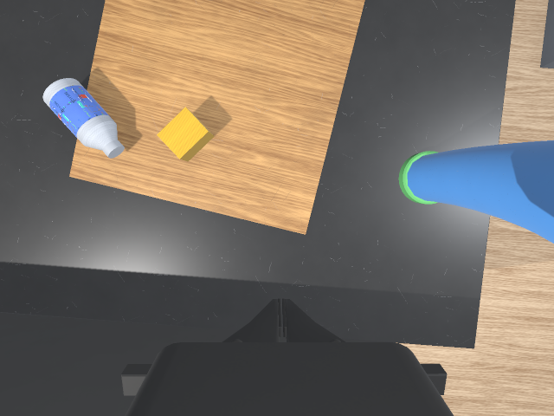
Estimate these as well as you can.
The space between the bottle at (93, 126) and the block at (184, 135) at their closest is 6.4 cm.
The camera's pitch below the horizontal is 87°.
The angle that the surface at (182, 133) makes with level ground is 0°.
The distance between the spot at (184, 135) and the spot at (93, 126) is 13.8 cm.
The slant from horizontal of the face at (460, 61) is 0°.
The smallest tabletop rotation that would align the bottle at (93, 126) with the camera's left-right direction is 49°.
